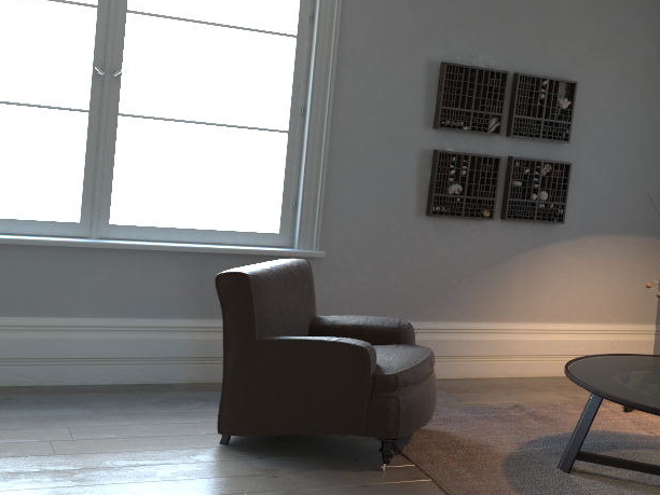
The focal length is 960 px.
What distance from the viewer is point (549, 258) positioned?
6347 mm

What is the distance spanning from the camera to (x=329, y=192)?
570cm

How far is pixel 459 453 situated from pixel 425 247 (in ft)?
5.79

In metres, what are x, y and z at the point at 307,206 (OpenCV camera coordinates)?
(-0.13, -0.24, 5.64)

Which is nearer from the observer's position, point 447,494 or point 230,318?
point 447,494

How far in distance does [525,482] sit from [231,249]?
215cm

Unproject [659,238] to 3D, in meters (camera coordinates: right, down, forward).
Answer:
(2.35, -0.06, 6.68)

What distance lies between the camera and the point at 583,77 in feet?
20.6

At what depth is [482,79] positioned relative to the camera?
19.4 feet

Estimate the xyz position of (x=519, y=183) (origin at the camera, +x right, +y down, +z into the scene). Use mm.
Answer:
(1221, -409, 6092)

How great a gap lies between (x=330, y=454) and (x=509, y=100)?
110 inches

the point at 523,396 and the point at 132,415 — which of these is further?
the point at 523,396

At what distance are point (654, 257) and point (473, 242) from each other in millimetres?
1497

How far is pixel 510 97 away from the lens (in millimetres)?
6084

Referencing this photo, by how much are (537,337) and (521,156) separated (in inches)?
47.7

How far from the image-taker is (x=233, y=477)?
13.1ft

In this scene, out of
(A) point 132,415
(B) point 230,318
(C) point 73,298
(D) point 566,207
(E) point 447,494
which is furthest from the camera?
(D) point 566,207

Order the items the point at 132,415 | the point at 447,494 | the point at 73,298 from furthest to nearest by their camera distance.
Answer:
the point at 73,298
the point at 132,415
the point at 447,494

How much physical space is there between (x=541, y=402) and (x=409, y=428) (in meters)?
1.70

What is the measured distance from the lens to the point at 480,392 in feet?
19.1

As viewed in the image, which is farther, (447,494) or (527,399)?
(527,399)

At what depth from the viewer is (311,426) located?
4.23 meters

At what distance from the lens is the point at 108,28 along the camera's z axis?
202 inches
